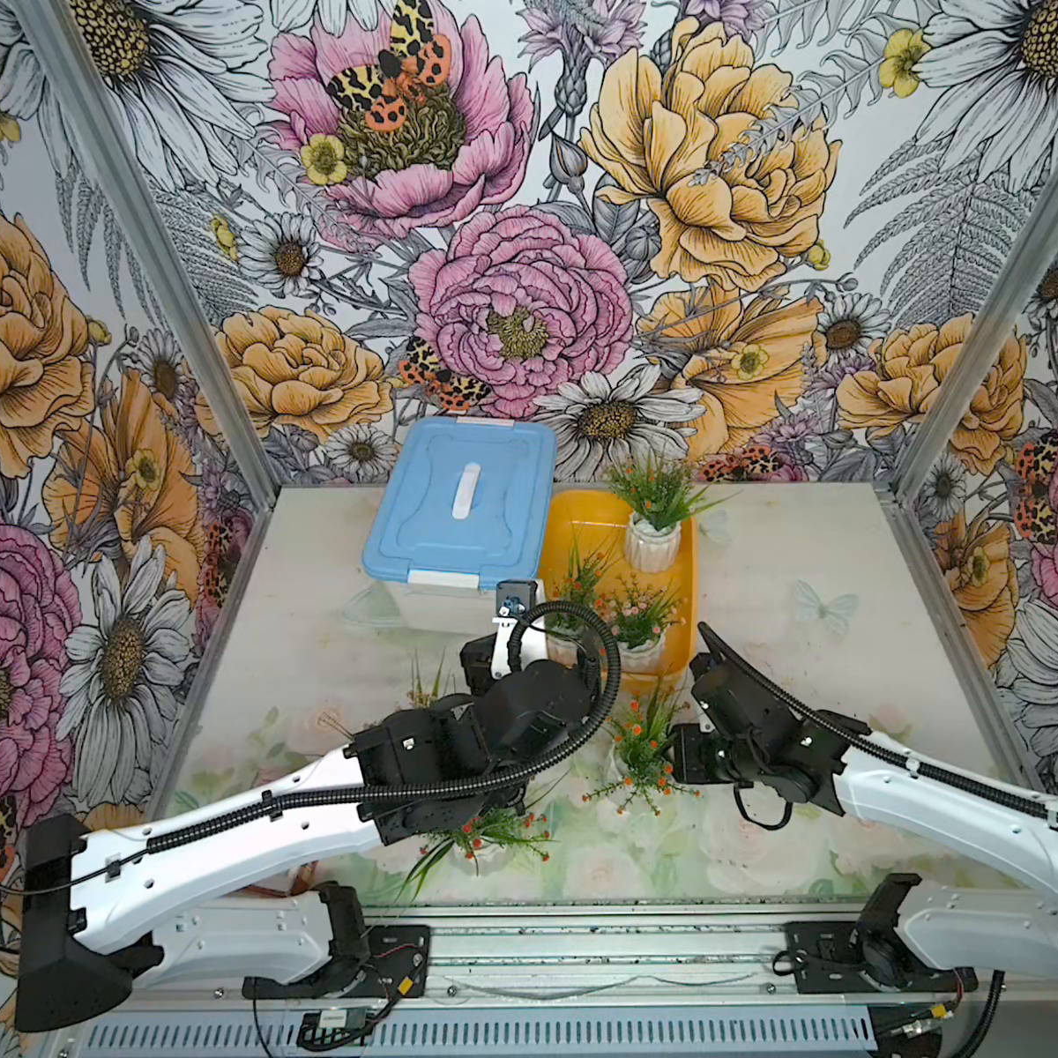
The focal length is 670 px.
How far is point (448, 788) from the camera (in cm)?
44.4
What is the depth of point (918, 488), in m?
1.251
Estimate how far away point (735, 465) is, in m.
1.254
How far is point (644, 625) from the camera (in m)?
0.886
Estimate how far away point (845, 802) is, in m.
0.582
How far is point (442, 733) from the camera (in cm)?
51.9
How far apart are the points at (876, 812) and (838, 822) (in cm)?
33.2
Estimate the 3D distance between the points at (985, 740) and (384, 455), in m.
1.059
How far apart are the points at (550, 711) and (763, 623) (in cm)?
66.8
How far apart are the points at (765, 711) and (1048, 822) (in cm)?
23.8
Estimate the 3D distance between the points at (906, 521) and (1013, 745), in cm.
43.9
